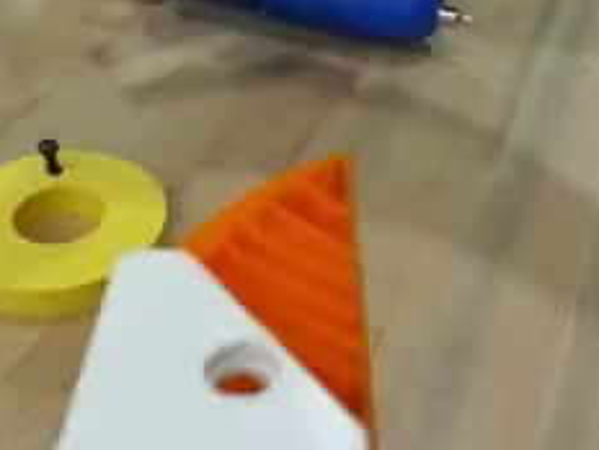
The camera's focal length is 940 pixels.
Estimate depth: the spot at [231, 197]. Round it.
Roughly 44 cm.

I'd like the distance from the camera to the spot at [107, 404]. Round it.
That's 13 cm.

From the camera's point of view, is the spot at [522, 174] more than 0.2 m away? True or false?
True

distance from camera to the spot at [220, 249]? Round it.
The depth is 16 cm.

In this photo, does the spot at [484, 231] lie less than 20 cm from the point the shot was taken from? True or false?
False

